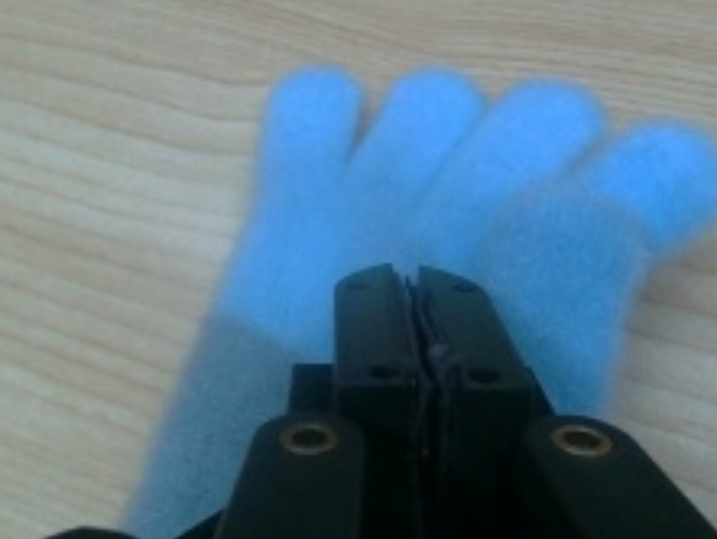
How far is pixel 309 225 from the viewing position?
0.11m

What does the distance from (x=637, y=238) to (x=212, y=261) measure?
2.95 inches

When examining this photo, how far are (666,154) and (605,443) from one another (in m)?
0.05

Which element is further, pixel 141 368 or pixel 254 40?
pixel 254 40

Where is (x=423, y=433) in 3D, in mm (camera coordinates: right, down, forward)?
(7, 18, 77)

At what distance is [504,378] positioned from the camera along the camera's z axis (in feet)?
0.24

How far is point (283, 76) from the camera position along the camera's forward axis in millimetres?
154

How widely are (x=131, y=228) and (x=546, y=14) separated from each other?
0.319ft

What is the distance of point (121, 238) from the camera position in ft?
0.46

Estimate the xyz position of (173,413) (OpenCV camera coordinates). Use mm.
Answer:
(-31, 24, 116)

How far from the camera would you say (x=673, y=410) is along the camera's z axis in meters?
0.11

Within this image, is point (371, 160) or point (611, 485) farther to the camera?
point (371, 160)

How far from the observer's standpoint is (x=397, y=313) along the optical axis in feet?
0.29

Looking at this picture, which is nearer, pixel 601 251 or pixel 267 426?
pixel 267 426

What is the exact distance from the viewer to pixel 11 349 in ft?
0.43

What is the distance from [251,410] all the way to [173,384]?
0.098ft

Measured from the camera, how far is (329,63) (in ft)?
0.51

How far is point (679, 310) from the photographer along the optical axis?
0.12 meters

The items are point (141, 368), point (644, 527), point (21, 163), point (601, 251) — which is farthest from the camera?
point (21, 163)

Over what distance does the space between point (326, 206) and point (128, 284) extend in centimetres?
4.6

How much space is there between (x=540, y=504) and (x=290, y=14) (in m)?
0.13

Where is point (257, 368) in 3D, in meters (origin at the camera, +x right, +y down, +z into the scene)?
(-0.015, 0.014, 0.102)

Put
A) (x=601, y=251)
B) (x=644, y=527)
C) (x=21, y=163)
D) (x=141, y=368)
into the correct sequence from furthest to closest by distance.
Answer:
(x=21, y=163)
(x=141, y=368)
(x=601, y=251)
(x=644, y=527)
